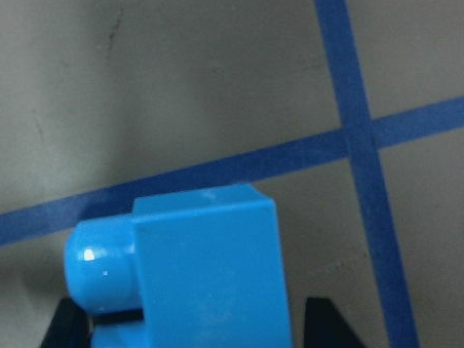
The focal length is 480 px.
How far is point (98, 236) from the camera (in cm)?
13.2
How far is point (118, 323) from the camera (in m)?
0.14
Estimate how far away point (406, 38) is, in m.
0.15
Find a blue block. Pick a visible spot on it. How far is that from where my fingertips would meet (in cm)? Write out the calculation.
Where the fingertips would meet: pixel (199, 315), depth ≈ 16.0 cm
Blue block: pixel (193, 260), depth ≈ 12.4 cm
Ahead = object depth - fingertip depth = 12.4 - 16.0 = -3.6 cm
Right of the fingertips ≈ -0.4 cm
Down from the fingertips ≈ -2.7 cm
Distance = √(ahead² + right² + down²) = √((-3.6)² + (-0.4)² + (-2.7)²) = 4.5 cm
